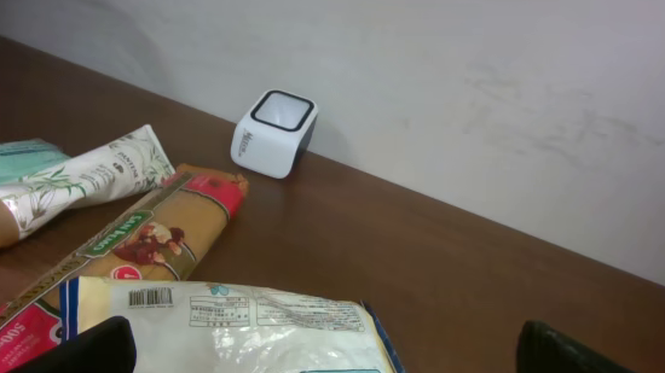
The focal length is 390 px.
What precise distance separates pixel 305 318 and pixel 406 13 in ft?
1.45

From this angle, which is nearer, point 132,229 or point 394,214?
point 132,229

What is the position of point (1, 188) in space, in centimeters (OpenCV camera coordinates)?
(-26.6, 0.2, 30.6)

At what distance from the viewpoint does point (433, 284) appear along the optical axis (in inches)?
16.92

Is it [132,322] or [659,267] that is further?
[659,267]

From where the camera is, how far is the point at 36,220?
0.31 metres

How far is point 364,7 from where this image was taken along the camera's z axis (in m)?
0.56

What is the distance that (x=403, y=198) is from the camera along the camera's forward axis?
602mm

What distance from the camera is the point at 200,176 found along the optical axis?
43.3 centimetres

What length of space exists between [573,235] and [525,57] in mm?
276

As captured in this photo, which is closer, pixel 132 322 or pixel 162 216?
pixel 132 322

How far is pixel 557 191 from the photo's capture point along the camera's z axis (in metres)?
0.57

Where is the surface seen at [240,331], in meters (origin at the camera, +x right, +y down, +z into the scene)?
(-0.061, 0.096, 0.256)

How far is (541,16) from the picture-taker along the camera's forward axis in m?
0.50

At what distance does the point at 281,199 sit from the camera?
503 millimetres

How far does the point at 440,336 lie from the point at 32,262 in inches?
14.07

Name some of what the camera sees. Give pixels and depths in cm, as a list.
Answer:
- barcode [150,297]: 24.4 cm
- pasta pack [122,239]: 30.9 cm
- scanner [273,134]: 52.8 cm
- bag [255,342]: 25.6 cm
- tube [63,185]: 33.9 cm

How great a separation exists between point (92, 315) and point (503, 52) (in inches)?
21.26
